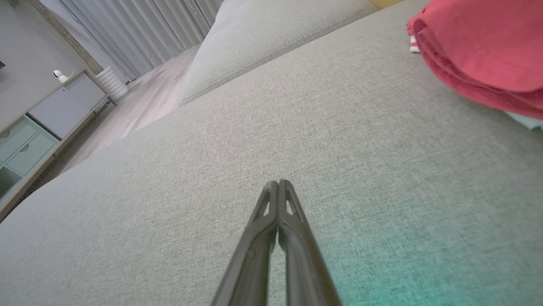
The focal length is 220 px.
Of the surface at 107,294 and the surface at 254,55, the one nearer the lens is the surface at 107,294.
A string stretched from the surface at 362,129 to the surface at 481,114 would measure 7 cm.
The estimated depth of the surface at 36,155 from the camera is 172 cm.
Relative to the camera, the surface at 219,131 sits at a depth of 24 cm.
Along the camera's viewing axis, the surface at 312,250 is 6 cm out.
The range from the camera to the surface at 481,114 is 13 cm.
